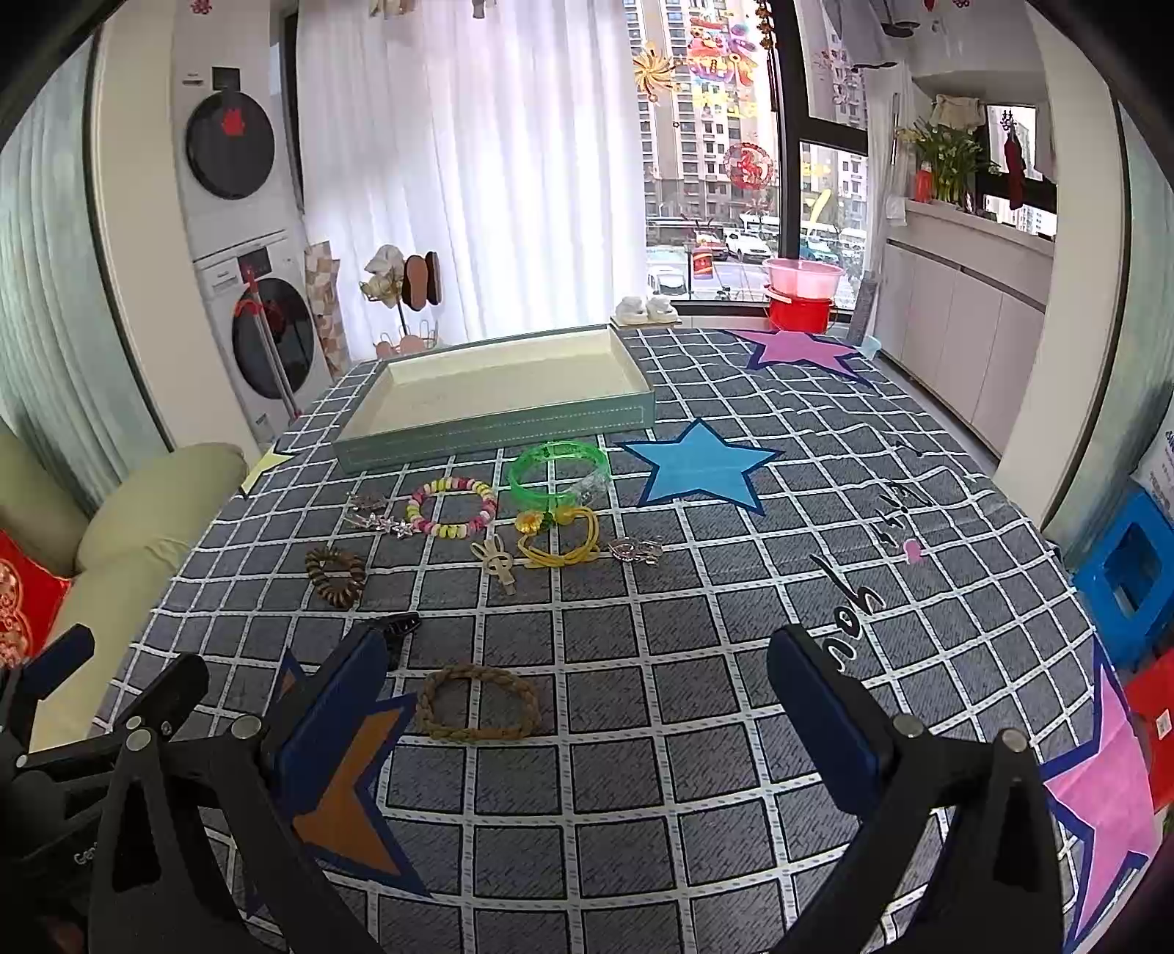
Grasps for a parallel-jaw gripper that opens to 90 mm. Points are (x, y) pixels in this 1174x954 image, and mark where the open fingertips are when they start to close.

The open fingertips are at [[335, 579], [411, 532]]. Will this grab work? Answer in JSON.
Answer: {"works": false, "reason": "slips"}

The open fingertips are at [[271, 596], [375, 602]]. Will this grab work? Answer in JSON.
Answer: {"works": false, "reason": "slips"}

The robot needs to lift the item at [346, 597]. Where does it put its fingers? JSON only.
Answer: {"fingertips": [[297, 593], [372, 548]]}

